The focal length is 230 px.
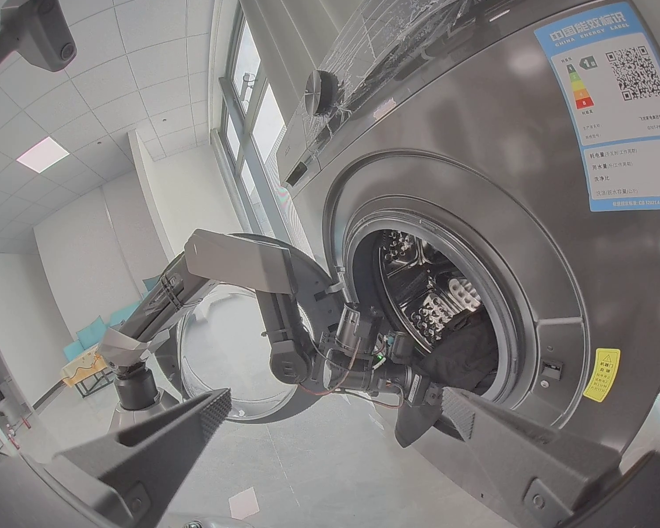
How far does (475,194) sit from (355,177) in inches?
6.56

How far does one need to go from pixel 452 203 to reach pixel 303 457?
2.646 ft

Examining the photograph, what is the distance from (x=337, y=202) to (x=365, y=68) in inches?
8.13

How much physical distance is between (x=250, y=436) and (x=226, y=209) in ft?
11.613

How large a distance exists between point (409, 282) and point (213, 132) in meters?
4.075

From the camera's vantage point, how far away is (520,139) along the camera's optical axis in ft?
0.350

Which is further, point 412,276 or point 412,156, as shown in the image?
point 412,276

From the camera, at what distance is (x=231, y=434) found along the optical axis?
2.518 feet

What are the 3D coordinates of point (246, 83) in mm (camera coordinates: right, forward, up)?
(-808, 1807, 1750)

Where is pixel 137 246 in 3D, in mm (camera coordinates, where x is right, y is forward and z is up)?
(-2964, 2906, 305)

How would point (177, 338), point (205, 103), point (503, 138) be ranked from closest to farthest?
point (503, 138) < point (177, 338) < point (205, 103)

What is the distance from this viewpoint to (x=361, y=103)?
0.204 meters

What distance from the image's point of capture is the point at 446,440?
325 mm

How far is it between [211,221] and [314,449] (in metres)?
3.663

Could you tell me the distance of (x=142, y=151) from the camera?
255.1cm

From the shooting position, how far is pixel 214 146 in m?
3.326

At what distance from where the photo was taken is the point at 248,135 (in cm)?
248.8

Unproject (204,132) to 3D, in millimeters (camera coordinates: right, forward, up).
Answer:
(-2095, 3247, 2203)

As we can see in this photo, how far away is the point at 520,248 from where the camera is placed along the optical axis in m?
0.140

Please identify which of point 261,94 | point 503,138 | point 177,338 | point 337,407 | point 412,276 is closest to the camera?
point 503,138

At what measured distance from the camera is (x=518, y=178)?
0.119 meters

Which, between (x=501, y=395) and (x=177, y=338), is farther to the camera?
(x=177, y=338)

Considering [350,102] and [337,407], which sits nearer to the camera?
[350,102]
